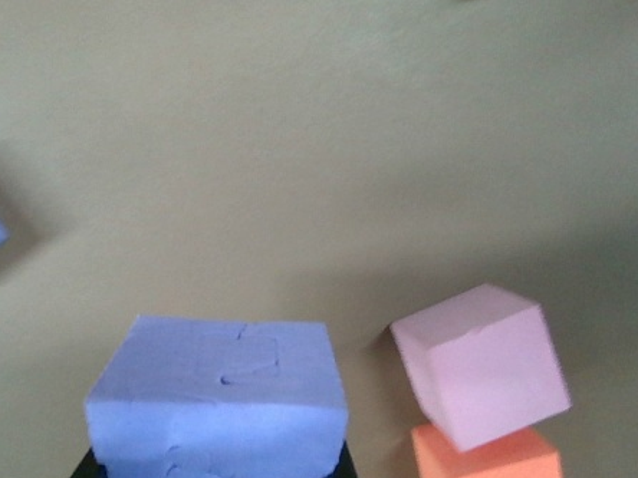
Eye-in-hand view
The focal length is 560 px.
Input: How wide is the pink block at column 476, row 350, so I know how far to open the claw? No need to be exact.
Output: ~0.08m
Input: farther from camera: the light blue block at column 211, row 415 or the pink block at column 476, row 350?
Output: The pink block
